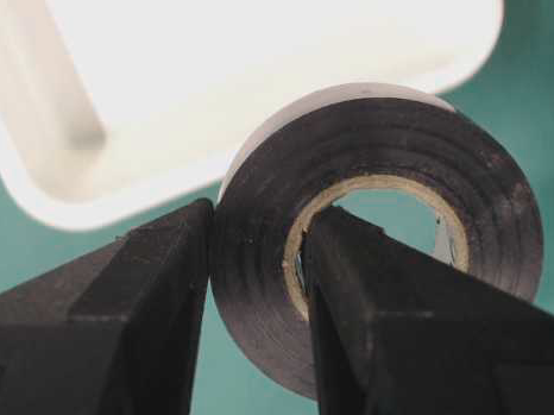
So which is further, the surface at (x=49, y=106) or the black tape near (x=383, y=133)?
a. the surface at (x=49, y=106) b. the black tape near (x=383, y=133)
a.
What's the range from the camera to the surface at (x=491, y=237)?
a. 30 centimetres b. 8 centimetres c. 15 centimetres d. 4 centimetres
c.
What's the depth to the surface at (x=419, y=156)?
a. 15 centimetres b. 10 centimetres
a.
